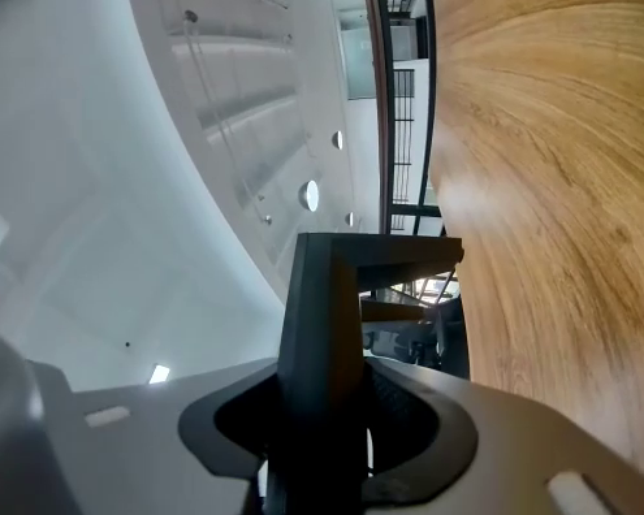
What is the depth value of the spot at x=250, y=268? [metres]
2.01

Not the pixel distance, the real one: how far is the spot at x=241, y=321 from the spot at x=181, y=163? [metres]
2.68

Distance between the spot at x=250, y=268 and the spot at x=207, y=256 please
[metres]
0.64

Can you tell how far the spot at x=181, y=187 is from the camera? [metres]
1.37

